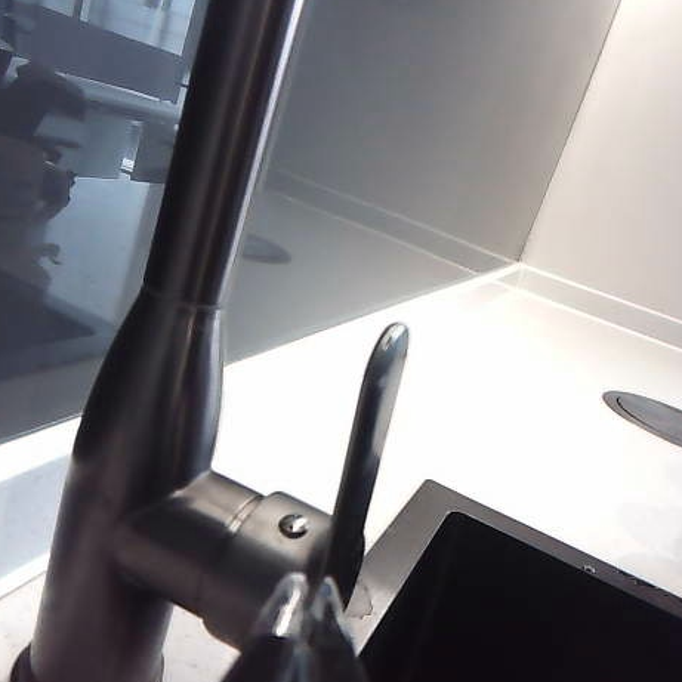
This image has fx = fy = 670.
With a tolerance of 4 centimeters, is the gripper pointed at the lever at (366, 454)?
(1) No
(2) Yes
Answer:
(2)
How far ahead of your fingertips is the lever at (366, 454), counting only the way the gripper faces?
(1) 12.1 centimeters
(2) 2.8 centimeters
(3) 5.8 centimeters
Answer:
(3)
